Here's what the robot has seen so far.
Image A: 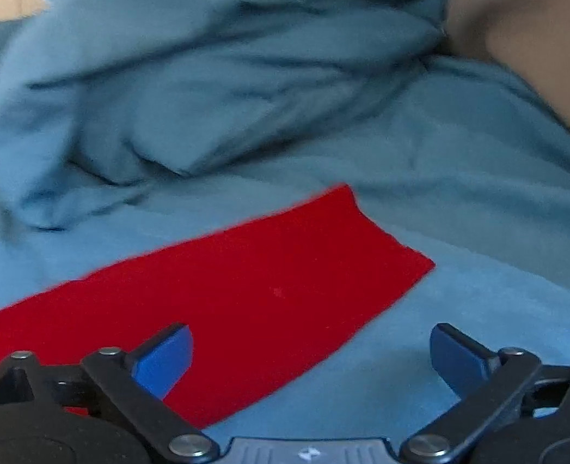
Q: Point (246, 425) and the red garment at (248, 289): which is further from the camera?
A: red garment at (248, 289)
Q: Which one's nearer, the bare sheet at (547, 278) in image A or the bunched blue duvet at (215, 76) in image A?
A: bare sheet
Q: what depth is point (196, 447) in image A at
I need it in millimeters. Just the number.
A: 58
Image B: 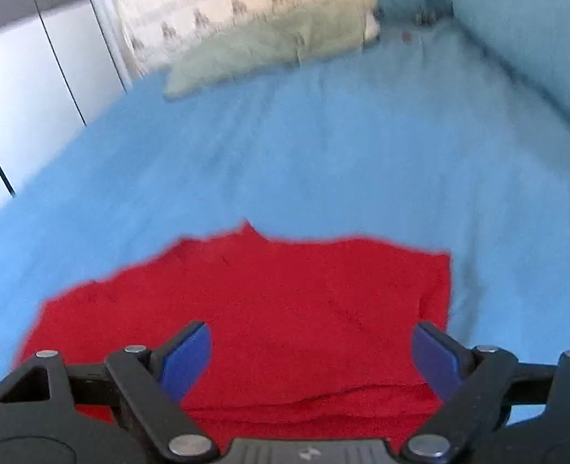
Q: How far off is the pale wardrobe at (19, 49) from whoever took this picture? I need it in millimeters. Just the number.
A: 1114
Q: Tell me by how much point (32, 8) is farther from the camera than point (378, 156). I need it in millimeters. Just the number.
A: 626
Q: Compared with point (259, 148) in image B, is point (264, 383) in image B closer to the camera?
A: Yes.
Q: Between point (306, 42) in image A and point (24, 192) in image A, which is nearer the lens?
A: point (24, 192) in image A
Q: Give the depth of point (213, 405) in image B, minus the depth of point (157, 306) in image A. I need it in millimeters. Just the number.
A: 98
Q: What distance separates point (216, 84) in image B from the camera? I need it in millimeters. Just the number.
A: 1128
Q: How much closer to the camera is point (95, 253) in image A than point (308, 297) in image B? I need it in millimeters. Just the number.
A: 128
